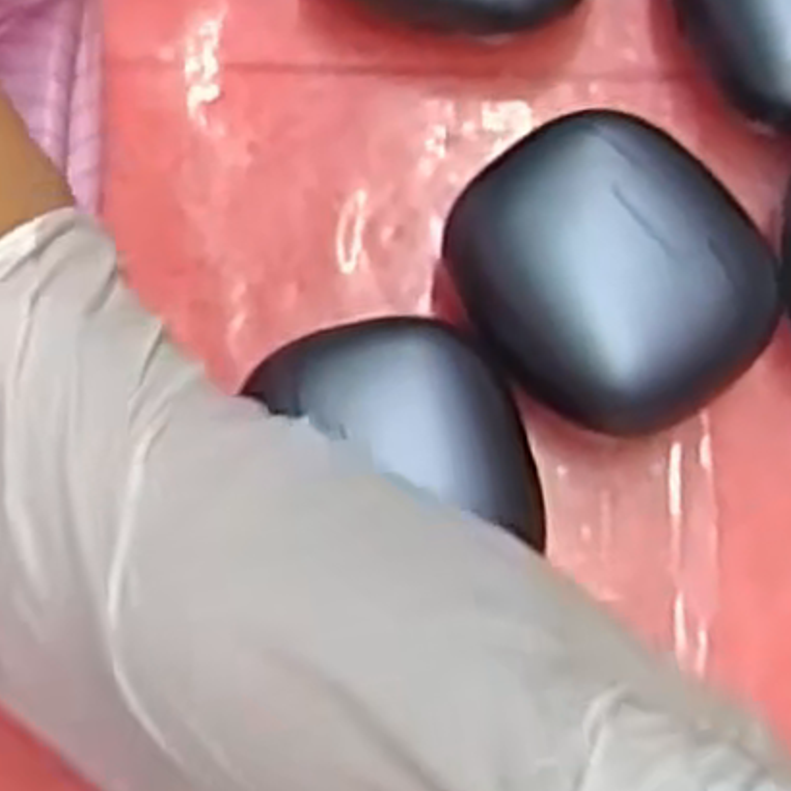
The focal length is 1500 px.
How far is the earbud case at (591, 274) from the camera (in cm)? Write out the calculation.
Opposite edges: (510, 147), (712, 399)
Physical size ≈ 5.9 cm
Size in pixels = √((712 - 510)² + (399 - 147)²) = 323 px
Distance from the camera = focal length × physical size / size in pixels = 1500 × 5.9 / 323 = 27.4 cm
